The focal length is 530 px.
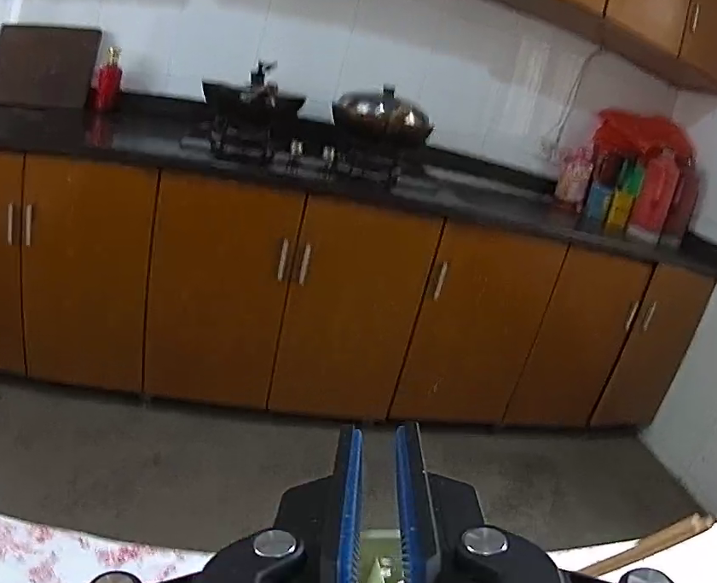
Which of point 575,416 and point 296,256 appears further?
point 575,416

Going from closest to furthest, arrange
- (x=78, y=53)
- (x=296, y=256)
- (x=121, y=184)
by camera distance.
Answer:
(x=121, y=184) < (x=296, y=256) < (x=78, y=53)

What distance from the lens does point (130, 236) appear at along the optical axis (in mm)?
1256

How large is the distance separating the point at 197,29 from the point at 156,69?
0.194 meters

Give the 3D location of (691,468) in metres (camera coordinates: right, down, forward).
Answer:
(1.281, 0.674, 1.649)

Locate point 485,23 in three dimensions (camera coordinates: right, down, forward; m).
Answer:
(0.459, -0.994, 1.729)

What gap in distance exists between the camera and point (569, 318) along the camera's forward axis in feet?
5.243

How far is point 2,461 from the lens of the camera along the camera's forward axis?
109.0 cm

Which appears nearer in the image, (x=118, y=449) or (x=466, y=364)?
(x=118, y=449)

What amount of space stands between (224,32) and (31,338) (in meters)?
1.158

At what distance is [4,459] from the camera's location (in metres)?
1.097

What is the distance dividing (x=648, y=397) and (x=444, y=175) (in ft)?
3.879

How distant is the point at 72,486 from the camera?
1.110m

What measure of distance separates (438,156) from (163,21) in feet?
3.640

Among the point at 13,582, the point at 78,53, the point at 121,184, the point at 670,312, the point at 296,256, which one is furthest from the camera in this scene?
the point at 670,312

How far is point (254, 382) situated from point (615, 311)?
3.906ft

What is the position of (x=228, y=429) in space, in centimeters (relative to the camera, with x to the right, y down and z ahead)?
(-38.8, 40.8, 149.9)

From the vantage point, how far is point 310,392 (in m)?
1.544

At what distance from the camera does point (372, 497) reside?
4.525 ft

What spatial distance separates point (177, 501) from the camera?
1.187 meters

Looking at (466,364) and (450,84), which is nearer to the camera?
(466,364)

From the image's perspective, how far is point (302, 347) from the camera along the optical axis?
1474 mm

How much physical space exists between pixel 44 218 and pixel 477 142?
59.10 inches
